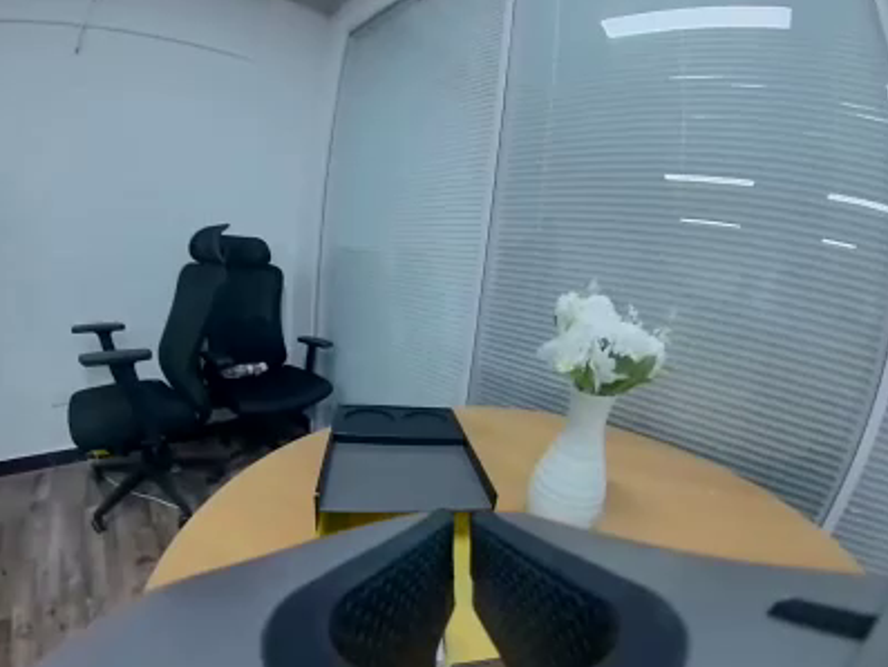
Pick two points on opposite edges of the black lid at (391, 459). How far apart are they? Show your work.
True size ≈ 21.0 cm
Edges: (323, 459), (477, 459)
Apparent size = 477 - 323 = 154 px
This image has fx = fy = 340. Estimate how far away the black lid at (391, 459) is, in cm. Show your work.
Distance = focal length · true size / apparent size = 340 · 21.0 / 154 = 46.4 cm
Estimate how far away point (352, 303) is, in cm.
156.1
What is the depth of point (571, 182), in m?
0.85
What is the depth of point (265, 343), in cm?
170.1
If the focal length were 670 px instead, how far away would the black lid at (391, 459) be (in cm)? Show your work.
Distance = focal length · true size / apparent size = 670 · 21.0 / 154 = 91.4 cm
